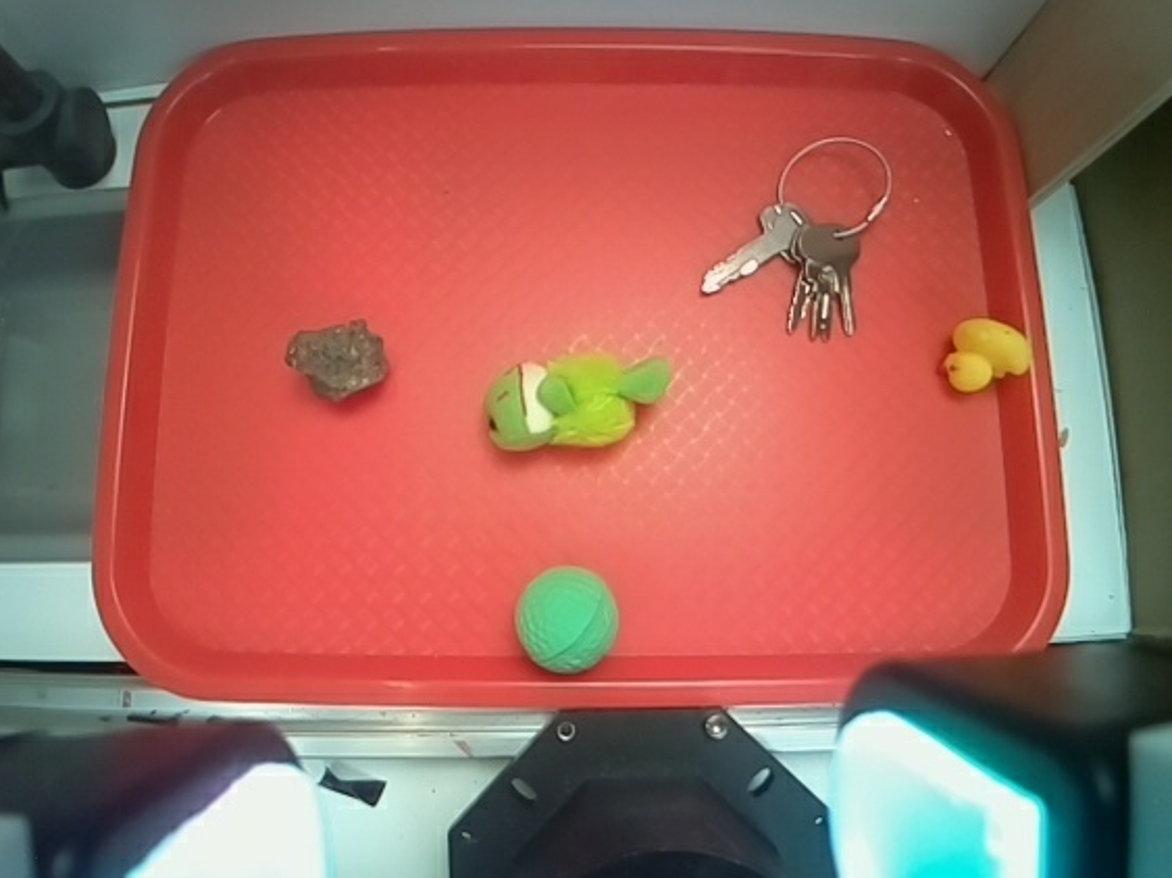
Is the rock at pixel (336, 358)'s width under 79 mm? (Y/N) Answer: Y
Is the teal-green ball at pixel (565, 618)'s width under 96 mm? (Y/N) Answer: Y
Estimate, in the real 3D scene, the distance from the teal-green ball at pixel (565, 618) to the small yellow duck at pixel (987, 354). Answer: about 218 mm
Measure the green plush toy at pixel (569, 400) to the red tray at pixel (186, 602), straight line. Answer: about 180 mm
Work out how far the teal-green ball at pixel (565, 618) is from the camera's viewpoint. Answer: about 257 mm
